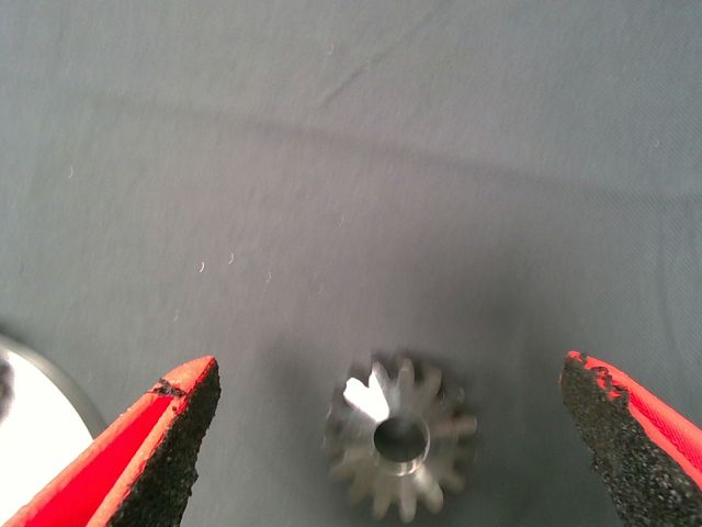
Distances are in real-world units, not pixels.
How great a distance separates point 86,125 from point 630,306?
19.5 cm

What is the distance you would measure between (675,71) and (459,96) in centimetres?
7.5

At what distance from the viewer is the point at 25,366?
0.442 ft

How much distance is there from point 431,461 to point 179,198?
115mm

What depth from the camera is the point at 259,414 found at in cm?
14.1

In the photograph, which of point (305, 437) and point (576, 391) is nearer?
point (576, 391)

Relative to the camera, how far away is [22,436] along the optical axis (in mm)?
134

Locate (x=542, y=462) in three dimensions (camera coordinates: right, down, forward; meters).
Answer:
(0.062, 0.069, 0.140)

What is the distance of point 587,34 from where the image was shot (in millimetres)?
143

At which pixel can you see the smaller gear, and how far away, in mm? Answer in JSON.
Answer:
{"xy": [399, 450], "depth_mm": 124}

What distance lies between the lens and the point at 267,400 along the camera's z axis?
0.141 meters

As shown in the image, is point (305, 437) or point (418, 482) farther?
point (305, 437)

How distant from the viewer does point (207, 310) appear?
14.2cm

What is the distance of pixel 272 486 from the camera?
0.141 m

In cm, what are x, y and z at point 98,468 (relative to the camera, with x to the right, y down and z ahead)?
(-3.9, 3.2, 6.3)

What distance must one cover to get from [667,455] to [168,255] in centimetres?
14.0

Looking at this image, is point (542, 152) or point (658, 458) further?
point (542, 152)

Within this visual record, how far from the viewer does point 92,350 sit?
0.464 feet
